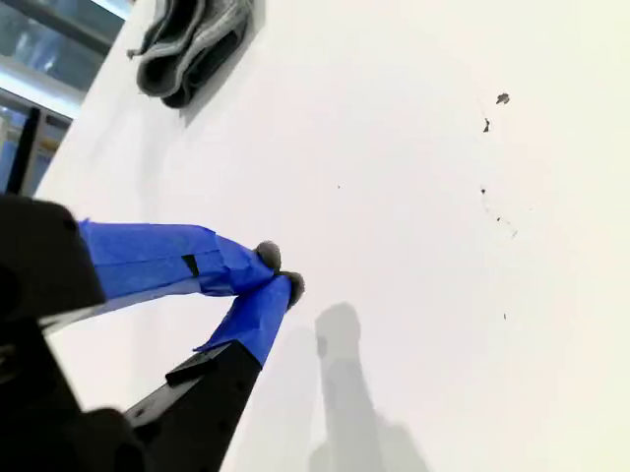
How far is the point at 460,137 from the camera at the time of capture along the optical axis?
0.154 meters

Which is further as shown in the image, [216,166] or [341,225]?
[216,166]

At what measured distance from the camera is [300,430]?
16.5cm

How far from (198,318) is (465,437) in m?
0.148

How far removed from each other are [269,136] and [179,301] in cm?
10.5

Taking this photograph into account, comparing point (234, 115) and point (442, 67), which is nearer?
point (442, 67)

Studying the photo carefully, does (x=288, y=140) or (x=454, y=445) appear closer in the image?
(x=454, y=445)

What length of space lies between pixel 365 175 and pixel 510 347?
0.289 ft

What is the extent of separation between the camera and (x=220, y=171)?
10.90 inches

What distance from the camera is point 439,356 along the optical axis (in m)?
0.135

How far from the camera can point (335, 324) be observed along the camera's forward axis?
0.555ft

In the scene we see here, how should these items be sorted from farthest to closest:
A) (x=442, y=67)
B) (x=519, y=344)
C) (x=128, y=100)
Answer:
(x=128, y=100) → (x=442, y=67) → (x=519, y=344)

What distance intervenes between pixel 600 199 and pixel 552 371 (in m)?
0.046

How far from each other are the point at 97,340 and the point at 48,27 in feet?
8.416

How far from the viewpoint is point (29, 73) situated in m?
2.260

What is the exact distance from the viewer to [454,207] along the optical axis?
0.482 ft

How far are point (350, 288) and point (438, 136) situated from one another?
0.212 ft

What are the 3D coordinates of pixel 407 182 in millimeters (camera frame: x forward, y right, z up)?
(165, 33, 20)

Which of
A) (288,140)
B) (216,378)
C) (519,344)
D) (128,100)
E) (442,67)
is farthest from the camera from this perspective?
(128,100)

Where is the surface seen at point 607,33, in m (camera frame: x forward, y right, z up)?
(0.128, 0.083, 0.058)

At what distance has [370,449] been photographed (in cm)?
14.3

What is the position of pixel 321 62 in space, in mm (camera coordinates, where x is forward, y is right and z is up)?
(232, 1, 90)

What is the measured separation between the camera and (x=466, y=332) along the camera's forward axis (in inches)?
5.18
